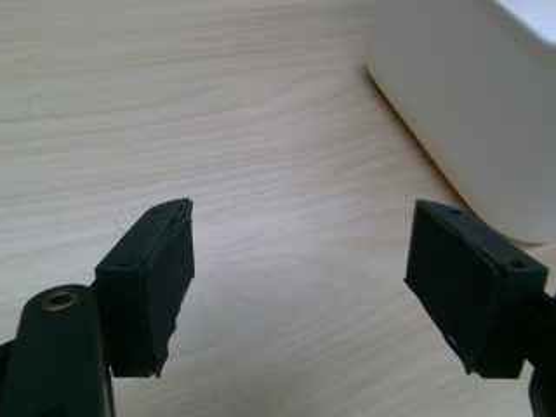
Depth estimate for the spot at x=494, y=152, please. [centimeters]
about 16.7 cm
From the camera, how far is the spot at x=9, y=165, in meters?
about 0.176 m
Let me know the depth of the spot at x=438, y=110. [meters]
about 0.189 m
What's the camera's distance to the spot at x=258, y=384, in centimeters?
about 14.0 cm
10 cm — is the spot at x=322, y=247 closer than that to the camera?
no
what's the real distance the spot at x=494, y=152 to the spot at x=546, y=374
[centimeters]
about 12.5 cm
